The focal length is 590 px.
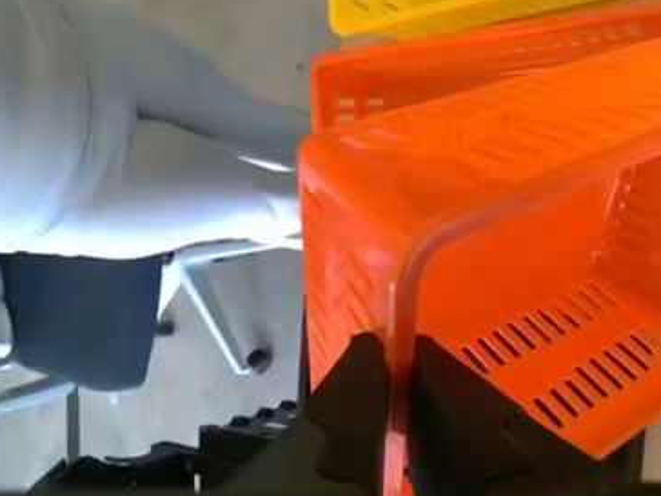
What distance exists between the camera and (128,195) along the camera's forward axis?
25.75 inches

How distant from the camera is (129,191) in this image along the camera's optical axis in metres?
0.654

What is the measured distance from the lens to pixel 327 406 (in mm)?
70

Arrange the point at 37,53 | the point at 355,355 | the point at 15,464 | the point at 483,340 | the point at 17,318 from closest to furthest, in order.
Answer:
the point at 355,355
the point at 483,340
the point at 37,53
the point at 17,318
the point at 15,464

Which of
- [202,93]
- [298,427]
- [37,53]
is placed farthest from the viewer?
[202,93]

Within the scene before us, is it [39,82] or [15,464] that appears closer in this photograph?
[39,82]

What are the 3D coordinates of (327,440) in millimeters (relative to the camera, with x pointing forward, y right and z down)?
(62, 0, 20)

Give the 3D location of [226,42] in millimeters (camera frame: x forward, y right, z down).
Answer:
(1548, -277, -545)

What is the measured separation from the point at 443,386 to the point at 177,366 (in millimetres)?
1547

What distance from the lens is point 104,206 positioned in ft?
2.099

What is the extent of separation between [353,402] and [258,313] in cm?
133.9

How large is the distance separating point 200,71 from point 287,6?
0.784 meters

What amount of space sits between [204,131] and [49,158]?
226 mm

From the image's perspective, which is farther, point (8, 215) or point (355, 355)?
point (8, 215)

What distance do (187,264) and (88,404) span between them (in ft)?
2.396

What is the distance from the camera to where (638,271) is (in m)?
0.215

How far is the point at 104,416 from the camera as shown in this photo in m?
1.698

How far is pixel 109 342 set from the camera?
103.2 centimetres

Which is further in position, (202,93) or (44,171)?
(202,93)

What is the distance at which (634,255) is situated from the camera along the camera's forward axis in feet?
0.704

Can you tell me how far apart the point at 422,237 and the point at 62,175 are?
0.569m

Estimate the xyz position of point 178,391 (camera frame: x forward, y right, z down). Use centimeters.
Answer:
(153.4, -40.0, 37.9)

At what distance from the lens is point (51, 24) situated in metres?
0.555
